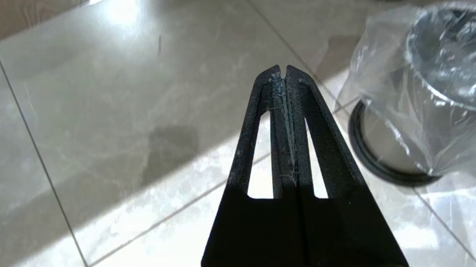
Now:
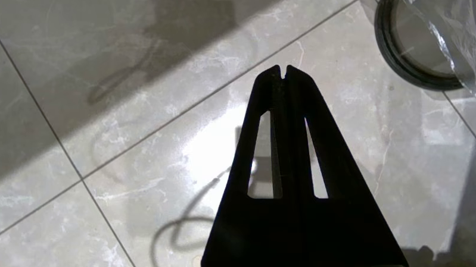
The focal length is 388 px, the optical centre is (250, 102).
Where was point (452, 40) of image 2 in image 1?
[403, 129]
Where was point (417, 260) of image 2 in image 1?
out of view
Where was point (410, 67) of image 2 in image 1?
[381, 166]
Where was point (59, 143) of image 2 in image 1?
[71, 233]
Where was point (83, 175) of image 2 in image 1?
[88, 264]
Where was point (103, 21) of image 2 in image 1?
[124, 129]
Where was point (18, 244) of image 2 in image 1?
out of view
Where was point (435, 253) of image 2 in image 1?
out of view
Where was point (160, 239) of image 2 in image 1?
out of view
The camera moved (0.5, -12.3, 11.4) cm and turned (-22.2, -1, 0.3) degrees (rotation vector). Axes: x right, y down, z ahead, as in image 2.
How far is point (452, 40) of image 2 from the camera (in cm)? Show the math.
Match in image 1: (403, 129)
Lens distortion: small
With the camera's turn undone = (403, 129) rotated by (22.2, 1, -0.3) degrees = (419, -27)
Disparity in y = -27 - 40 = -67 px
Pixels from centre = -27 - 102 = -129 px
Depth = (focal length * move down - pixels from centre * move ahead) / disparity = (388 * (-12.3) - (-129) * 11.4) / (-67) = (-4772.4 - (-1470.6)) / (-67) = -3301.8 / (-67) = 49.3 cm
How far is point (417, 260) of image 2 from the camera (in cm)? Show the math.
Match in image 1: out of view, so can't triangulate
Depth: about 67.7 cm
